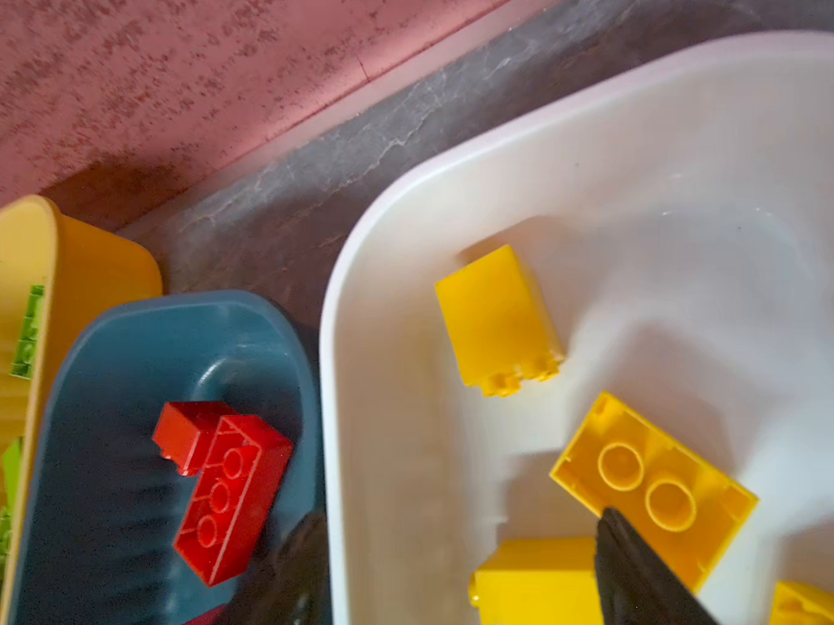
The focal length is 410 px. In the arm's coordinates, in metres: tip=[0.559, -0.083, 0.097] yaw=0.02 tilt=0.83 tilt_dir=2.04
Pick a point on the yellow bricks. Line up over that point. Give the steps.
Yellow bricks: pixel (497, 322)
Where the gripper would land: (531, 491)
Gap right in the image ≈ 0.000 m
Gap up in the image ≈ 0.055 m
Image right, in the arm's axes = (cos(yaw), sin(yaw)) = (cos(0.02), sin(0.02)) = (1.000, 0.020)
Image up, in the arm's axes = (-sin(yaw), cos(yaw)) = (-0.020, 1.000)
Move = gap right × image right + gap up × image up = 0.000 × (1.000, 0.020) + 0.055 × (-0.020, 1.000) = (-0.001, 0.055) m
Target = tip + move = (0.559, -0.083) + (-0.001, 0.055) = (0.558, -0.028) m
Distance to move = √((-0.001)² + 0.055²) = 0.055 m
Already lined up (within 0.02 m)? 0.055 ≥ 0.02, so no
